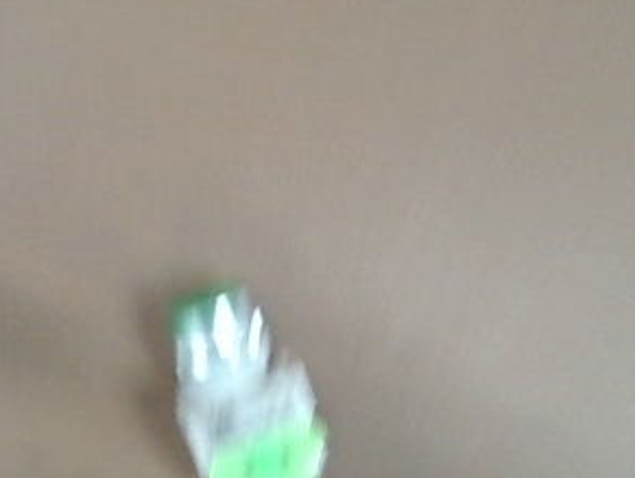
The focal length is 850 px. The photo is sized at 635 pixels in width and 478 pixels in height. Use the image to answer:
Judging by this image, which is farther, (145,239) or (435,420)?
(435,420)

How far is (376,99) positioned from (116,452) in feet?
0.450

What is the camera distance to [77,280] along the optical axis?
250 mm

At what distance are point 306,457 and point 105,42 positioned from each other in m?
0.134

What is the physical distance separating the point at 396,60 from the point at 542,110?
5.2 cm

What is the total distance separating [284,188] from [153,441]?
89 mm

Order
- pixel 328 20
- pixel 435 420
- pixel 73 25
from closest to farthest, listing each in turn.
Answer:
1. pixel 73 25
2. pixel 328 20
3. pixel 435 420

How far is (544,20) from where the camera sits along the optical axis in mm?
285

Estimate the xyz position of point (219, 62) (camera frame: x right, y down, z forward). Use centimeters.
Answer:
(-3.0, -5.4, 25.6)

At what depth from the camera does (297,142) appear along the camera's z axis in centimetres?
26.5

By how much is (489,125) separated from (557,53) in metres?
0.033

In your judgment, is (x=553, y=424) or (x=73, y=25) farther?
(x=553, y=424)

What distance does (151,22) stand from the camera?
0.250m

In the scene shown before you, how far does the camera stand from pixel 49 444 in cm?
25.1

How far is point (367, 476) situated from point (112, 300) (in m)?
0.102

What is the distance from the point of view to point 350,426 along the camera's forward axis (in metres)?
0.277

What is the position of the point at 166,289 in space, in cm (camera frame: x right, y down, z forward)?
(-4.7, 1.6, 25.7)

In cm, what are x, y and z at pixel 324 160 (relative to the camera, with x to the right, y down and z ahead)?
(0.1, -2.4, 26.8)

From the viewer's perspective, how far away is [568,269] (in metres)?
0.294

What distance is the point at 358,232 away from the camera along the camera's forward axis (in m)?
0.273

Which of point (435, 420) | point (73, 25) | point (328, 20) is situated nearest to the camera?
point (73, 25)

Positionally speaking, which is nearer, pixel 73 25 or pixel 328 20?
pixel 73 25

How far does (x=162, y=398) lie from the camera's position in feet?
0.852
